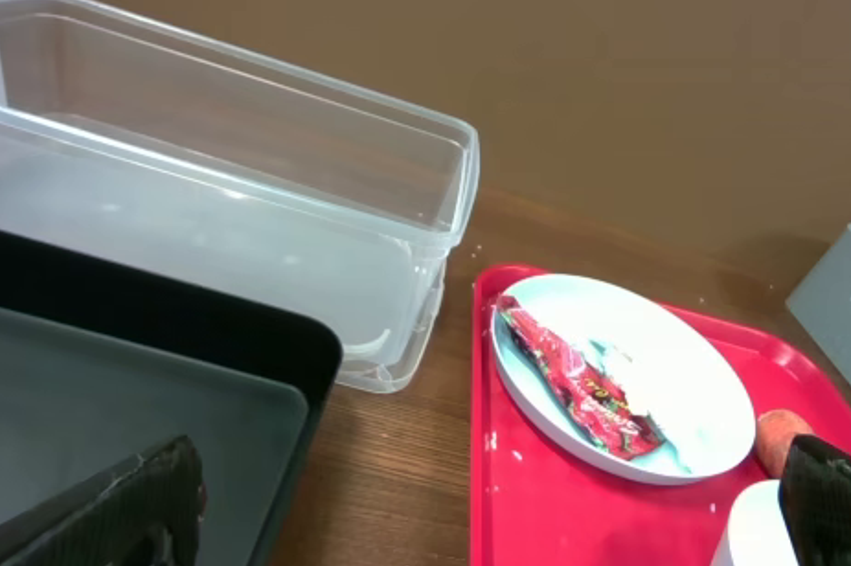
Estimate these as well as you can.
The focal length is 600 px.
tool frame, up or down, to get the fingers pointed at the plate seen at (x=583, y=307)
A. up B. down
B. down

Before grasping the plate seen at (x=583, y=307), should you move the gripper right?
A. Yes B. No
A. Yes

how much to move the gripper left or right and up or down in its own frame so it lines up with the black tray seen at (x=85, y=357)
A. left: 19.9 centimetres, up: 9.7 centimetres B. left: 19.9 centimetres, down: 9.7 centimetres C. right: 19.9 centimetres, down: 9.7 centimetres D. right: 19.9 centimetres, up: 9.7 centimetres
B. left: 19.9 centimetres, down: 9.7 centimetres

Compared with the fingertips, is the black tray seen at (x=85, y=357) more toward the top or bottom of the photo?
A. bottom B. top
B. top

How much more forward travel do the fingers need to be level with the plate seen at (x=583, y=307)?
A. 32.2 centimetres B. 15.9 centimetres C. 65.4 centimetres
A. 32.2 centimetres

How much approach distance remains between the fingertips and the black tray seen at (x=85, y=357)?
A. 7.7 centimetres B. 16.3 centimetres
B. 16.3 centimetres

